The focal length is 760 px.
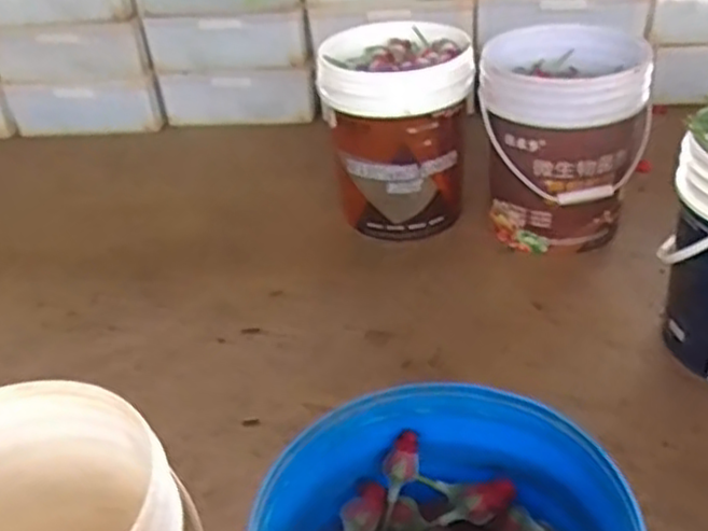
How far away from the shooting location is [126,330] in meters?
1.375

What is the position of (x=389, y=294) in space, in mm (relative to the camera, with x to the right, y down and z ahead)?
(66, 54, 1407)

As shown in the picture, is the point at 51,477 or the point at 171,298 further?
the point at 171,298

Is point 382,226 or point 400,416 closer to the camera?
point 400,416

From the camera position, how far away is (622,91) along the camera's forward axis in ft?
4.303

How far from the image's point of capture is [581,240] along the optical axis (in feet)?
4.843

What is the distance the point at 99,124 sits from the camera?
210.6cm

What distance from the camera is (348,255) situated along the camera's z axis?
1.515 metres

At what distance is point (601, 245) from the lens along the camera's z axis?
4.901 feet

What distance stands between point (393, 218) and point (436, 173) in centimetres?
12.6

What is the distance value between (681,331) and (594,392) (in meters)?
0.184

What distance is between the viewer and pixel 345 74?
4.739 feet

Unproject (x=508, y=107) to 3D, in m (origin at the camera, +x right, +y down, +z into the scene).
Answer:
(0.283, -0.291, 1.385)

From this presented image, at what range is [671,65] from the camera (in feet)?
6.194

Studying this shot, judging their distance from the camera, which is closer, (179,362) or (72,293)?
(179,362)

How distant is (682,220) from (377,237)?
0.614 m

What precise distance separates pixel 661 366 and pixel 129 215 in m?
1.132

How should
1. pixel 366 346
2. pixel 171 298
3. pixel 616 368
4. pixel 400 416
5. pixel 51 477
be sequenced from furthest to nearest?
pixel 171 298, pixel 366 346, pixel 616 368, pixel 51 477, pixel 400 416

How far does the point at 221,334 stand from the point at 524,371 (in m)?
0.543

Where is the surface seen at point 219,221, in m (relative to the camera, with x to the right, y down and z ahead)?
(-0.296, -0.097, 1.661)

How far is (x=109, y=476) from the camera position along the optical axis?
0.833 metres

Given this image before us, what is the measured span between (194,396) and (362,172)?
0.550 meters

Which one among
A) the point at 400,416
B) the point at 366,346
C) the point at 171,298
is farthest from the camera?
the point at 171,298
